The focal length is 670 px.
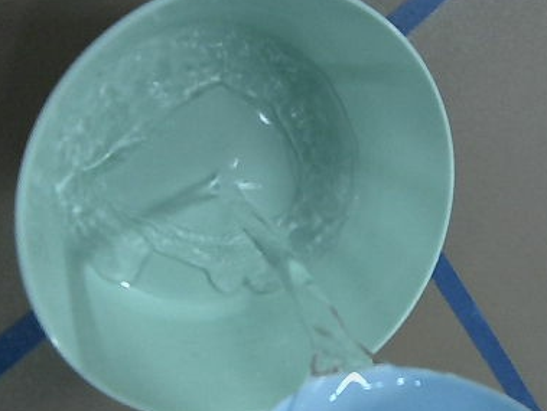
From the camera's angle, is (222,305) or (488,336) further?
(488,336)

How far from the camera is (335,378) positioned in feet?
0.460

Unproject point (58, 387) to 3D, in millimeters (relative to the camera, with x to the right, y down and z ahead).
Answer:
(-66, 56, 212)

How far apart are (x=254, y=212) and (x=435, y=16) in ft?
0.309

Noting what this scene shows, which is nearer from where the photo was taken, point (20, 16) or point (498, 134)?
point (20, 16)

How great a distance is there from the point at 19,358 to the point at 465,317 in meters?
0.169

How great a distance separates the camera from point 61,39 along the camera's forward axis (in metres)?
0.187

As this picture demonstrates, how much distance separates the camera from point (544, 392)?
1.002 feet

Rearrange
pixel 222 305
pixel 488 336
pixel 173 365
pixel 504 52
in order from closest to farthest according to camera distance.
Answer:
pixel 173 365, pixel 222 305, pixel 504 52, pixel 488 336

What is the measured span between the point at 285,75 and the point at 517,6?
0.335 ft

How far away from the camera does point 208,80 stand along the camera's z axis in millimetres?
199

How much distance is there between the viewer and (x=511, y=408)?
145mm

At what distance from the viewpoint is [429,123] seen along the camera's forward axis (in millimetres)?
191

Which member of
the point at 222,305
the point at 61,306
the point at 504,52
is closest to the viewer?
the point at 61,306

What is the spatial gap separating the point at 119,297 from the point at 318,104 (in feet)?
0.278

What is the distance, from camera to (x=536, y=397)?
0.304 meters

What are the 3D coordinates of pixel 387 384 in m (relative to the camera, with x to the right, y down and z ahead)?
(0.025, 0.039, 0.142)

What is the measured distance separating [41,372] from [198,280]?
0.054m

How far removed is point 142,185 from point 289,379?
0.241 ft

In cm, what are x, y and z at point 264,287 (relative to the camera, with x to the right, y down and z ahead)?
(-0.3, 2.7, 22.3)

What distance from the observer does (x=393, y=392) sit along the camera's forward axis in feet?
0.468

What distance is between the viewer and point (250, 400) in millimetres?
196

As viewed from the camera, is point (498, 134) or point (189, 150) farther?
point (498, 134)
